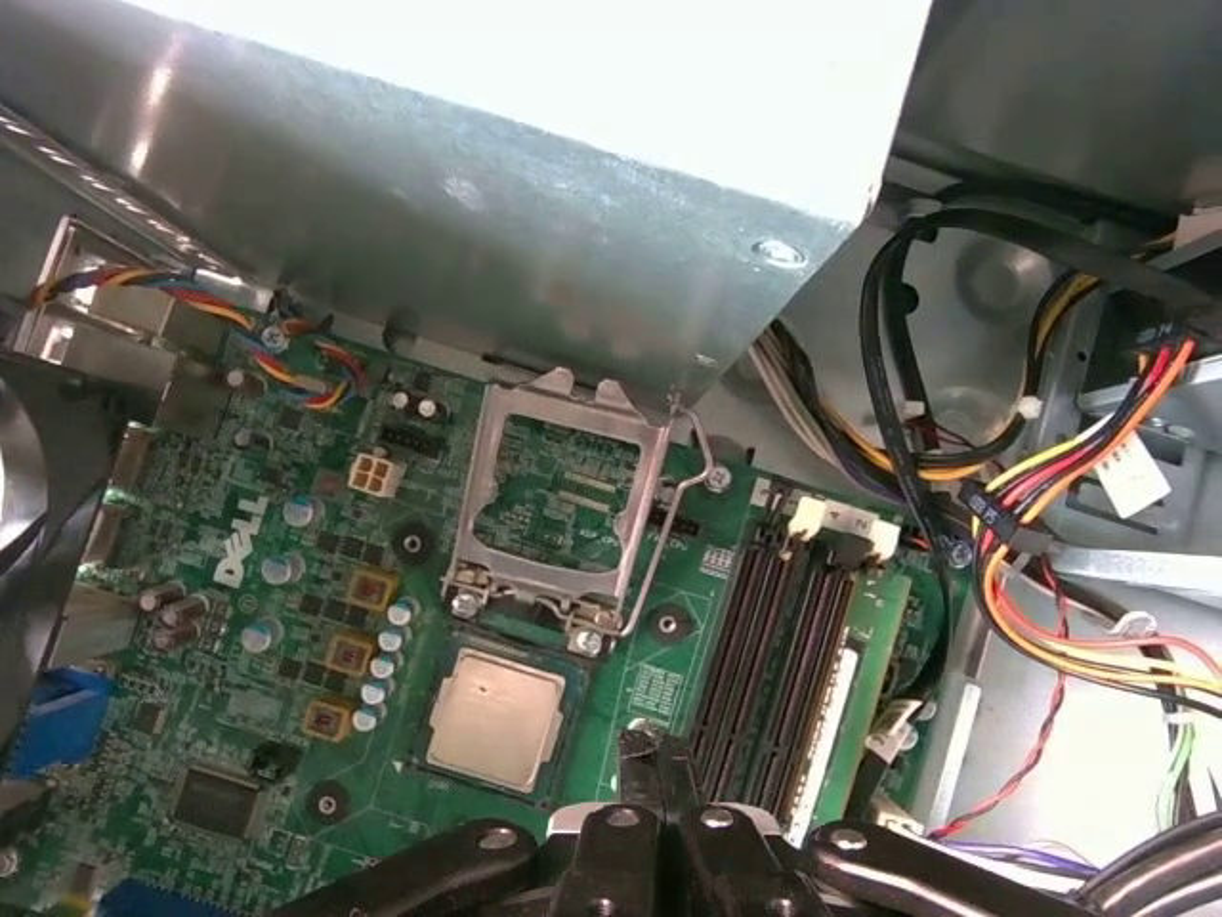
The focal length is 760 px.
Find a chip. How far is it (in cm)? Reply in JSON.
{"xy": [218, 803], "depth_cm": 20.5}
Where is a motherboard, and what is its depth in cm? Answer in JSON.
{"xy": [316, 711], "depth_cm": 20.3}
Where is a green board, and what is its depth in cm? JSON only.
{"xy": [226, 698], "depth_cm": 20.9}
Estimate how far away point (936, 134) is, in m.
0.217
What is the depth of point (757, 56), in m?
0.077
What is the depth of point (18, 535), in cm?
15.2
